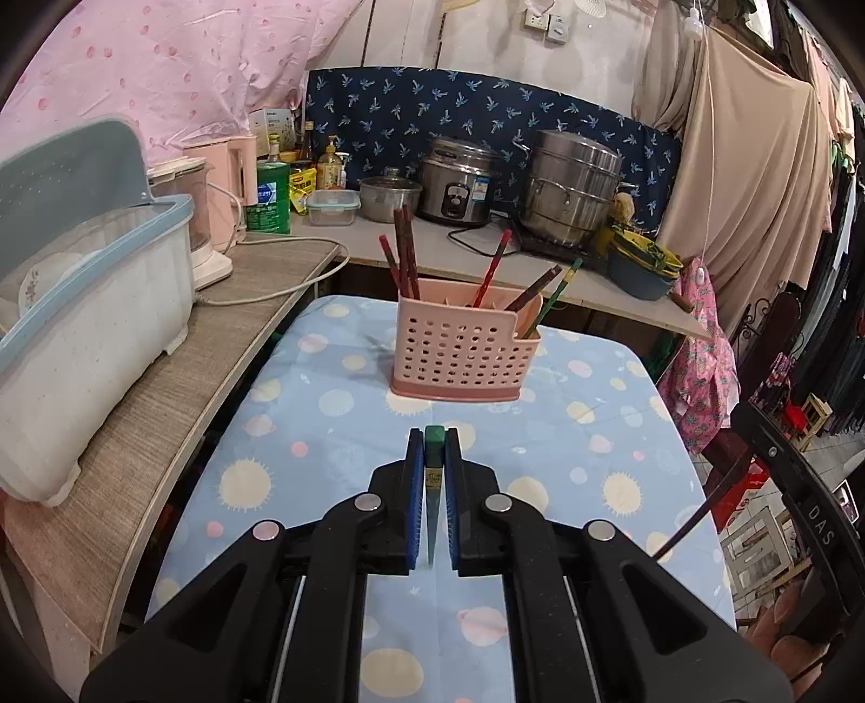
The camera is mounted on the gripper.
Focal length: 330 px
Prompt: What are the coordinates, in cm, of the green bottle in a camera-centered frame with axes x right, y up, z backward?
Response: [-38.6, 31.5, -66.5]

